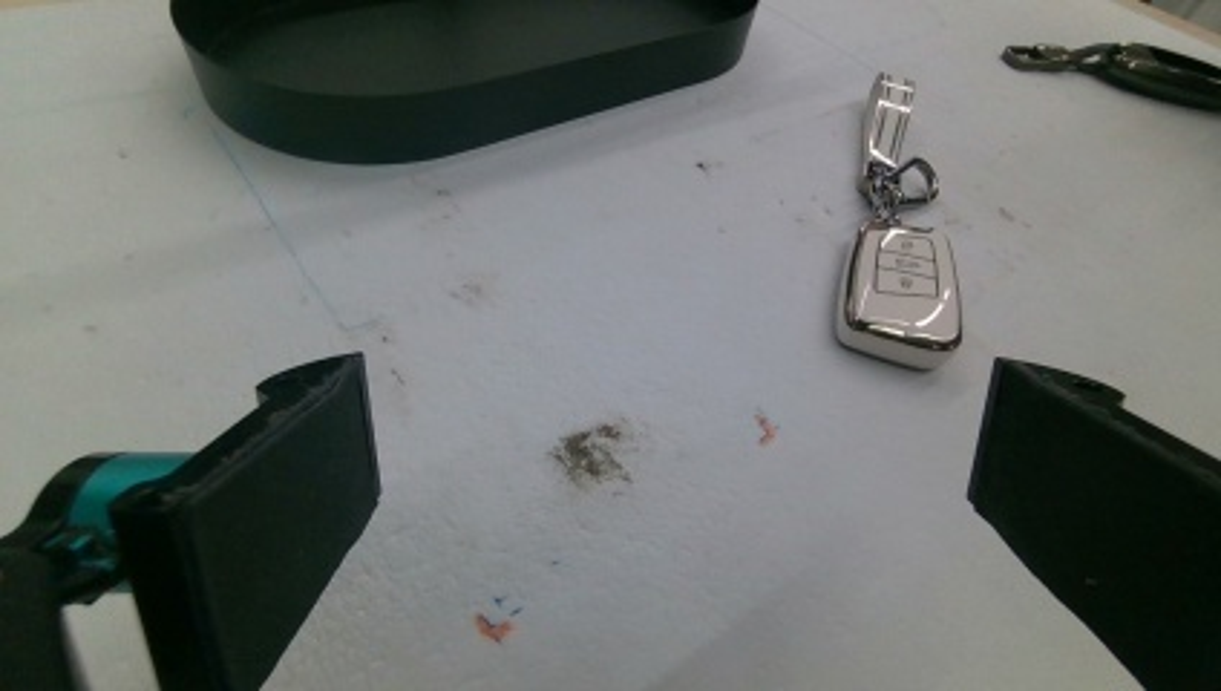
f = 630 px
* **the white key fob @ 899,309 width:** 41 mm.
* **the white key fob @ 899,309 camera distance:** 216 mm.
